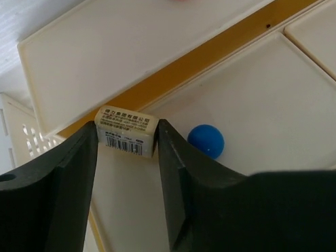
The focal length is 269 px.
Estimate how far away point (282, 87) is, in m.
0.146
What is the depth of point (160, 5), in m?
0.157
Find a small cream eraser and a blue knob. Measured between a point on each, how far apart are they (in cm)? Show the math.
Small cream eraser: at (125, 131), depth: about 13.2 cm
Blue knob: at (205, 140), depth: about 13.9 cm
Offset in the image plane: about 4.1 cm
Depth offset = 13.9 - 13.2 = 0.7 cm
Distance = sqrt(offset in the image plane^2 + depth offset^2) = sqrt(4.1^2 + 0.7^2) = 4.2 cm
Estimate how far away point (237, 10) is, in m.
0.140
